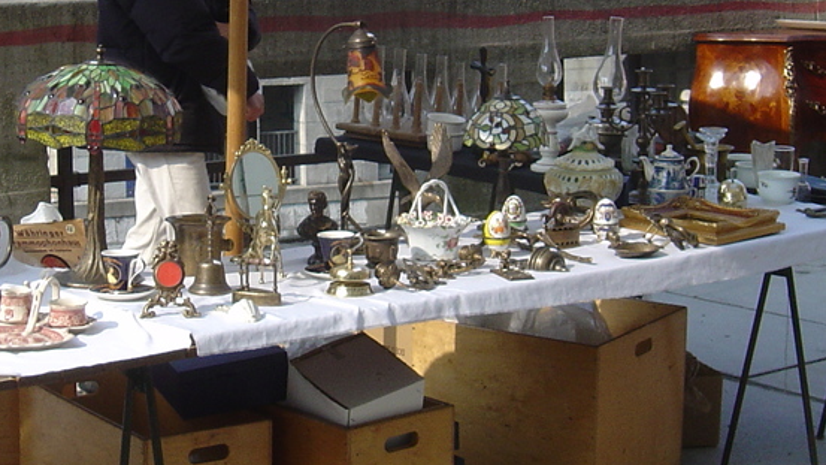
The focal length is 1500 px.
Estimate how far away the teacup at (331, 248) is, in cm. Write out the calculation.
Opposite edges: (312, 243), (362, 243)
Actual span ≈ 13.0 cm
Span in pixels = 362 − 312 = 50 px
Depth = focal length × actual span ÷ span in pixels = 1500 × 13.0 ÷ 50 = 390.0 cm
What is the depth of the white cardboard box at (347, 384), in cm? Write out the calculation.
Opposite edges: (286, 402), (415, 372)
Actual span ≈ 33.4 cm
Span in pixels = √((415 − 286)² + (402 − 372)²) = 132 px
Depth = focal length × actual span ÷ span in pixels = 1500 × 33.4 ÷ 132 = 379.5 cm
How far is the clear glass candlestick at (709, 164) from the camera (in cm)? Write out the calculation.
Opposite edges: (716, 126), (706, 200)
Actual span ≈ 24.5 cm
Span in pixels = √((716 − 706)² + (200 − 126)²) = 75 px
Depth = focal length × actual span ÷ span in pixels = 1500 × 24.5 ÷ 75 = 490.0 cm
